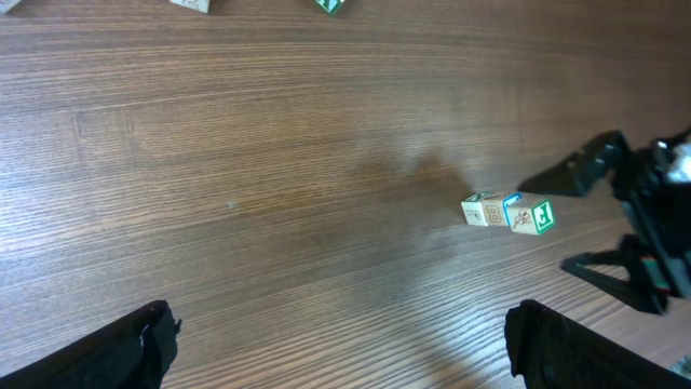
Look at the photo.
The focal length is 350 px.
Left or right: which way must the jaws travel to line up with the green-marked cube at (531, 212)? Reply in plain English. To grasp the green-marked cube at (531, 212), the jaws have to slide right.
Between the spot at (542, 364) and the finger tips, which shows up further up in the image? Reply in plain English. In the image, the finger tips appear further up.
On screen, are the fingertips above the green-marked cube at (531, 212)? No.
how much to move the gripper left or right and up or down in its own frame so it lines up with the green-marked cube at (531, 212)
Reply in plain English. To line the gripper up with the green-marked cube at (531, 212) in its own frame, it should move 0.180 meters right and 0.092 meters down.
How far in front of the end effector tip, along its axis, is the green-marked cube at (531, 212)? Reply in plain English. Moving straight along its axis, the tool tip reaches the level of the green-marked cube at (531, 212) after 0.226 meters.
